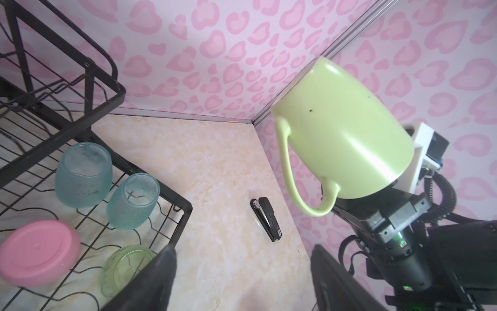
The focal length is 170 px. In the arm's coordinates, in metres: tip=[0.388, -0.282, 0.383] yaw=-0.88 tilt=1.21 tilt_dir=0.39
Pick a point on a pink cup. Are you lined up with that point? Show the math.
Pink cup: pixel (40, 249)
Going straight down, the gripper lands at: (117, 284)
Offset right in the image: about -0.110 m
Offset up in the image: about 0.026 m
Image right, in the arm's axes = (cos(yaw), sin(yaw)) = (cos(-0.88), sin(-0.88)) = (0.637, -0.771)
Image up, in the arm's axes = (-sin(yaw), cos(yaw)) = (0.771, 0.637)
Move = offset right * image right + offset up * image up = -0.110 * (0.637, -0.771) + 0.026 * (0.771, 0.637) = (-0.050, 0.101) m
New position = tip + move = (0.388, -0.282) + (-0.050, 0.101) = (0.338, -0.181) m
Length of the move = sqrt((-0.050)^2 + 0.101^2) = 0.113 m
Lined up (within 0.02 m)? 0.113 >= 0.02, so no
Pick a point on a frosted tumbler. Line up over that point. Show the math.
Frosted tumbler: pixel (83, 175)
Going straight down, the gripper lands at: (117, 284)
Offset right in the image: about -0.108 m
Offset up in the image: about 0.117 m
Image right, in the arm's axes = (cos(yaw), sin(yaw)) = (cos(-0.88), sin(-0.88)) = (0.637, -0.771)
Image up, in the arm's axes = (-sin(yaw), cos(yaw)) = (0.771, 0.637)
Move = offset right * image right + offset up * image up = -0.108 * (0.637, -0.771) + 0.117 * (0.771, 0.637) = (0.021, 0.158) m
New position = tip + move = (0.388, -0.282) + (0.021, 0.158) = (0.409, -0.124) m
Length of the move = sqrt(0.021^2 + 0.158^2) = 0.159 m
Lined up already (within 0.02 m)? 0.159 >= 0.02, so no
